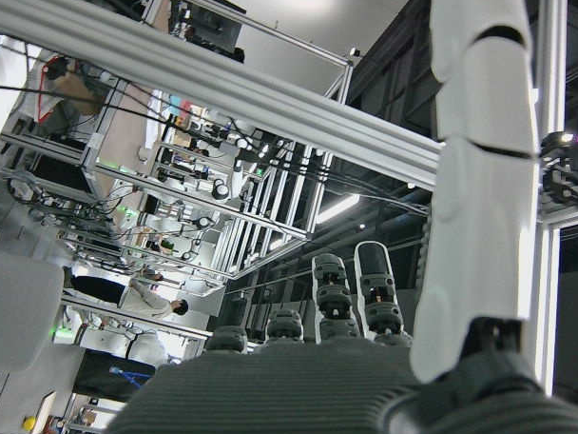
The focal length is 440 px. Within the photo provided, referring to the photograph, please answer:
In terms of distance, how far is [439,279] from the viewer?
9.7cm

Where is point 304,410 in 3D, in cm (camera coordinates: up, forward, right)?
(-4.3, 9.8, 0.3)

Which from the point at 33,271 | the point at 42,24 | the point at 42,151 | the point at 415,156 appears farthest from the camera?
the point at 42,151

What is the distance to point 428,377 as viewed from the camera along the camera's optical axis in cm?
9.7

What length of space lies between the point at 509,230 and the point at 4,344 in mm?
1884

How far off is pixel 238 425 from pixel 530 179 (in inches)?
3.20

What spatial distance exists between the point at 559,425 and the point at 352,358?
48 millimetres

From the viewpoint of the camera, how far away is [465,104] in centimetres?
10.1

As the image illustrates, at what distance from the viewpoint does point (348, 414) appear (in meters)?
0.096

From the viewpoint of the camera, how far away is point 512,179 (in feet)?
0.303

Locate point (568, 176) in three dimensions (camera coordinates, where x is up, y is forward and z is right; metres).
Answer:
(0.051, 0.555, 0.355)

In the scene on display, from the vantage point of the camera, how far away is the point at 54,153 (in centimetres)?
196.4

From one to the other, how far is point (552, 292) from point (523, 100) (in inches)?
25.62

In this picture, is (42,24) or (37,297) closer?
(42,24)

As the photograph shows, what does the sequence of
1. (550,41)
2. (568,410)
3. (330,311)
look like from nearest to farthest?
1. (568,410)
2. (330,311)
3. (550,41)

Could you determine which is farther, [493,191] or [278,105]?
[278,105]

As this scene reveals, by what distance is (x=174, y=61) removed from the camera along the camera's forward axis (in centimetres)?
51.5

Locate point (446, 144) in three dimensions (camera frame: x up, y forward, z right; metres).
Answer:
(0.018, 0.106, 0.038)

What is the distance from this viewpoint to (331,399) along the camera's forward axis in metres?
0.101

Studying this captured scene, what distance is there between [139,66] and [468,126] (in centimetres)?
48.2

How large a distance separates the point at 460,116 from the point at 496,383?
5.8cm

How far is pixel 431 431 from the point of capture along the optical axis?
9.1 centimetres
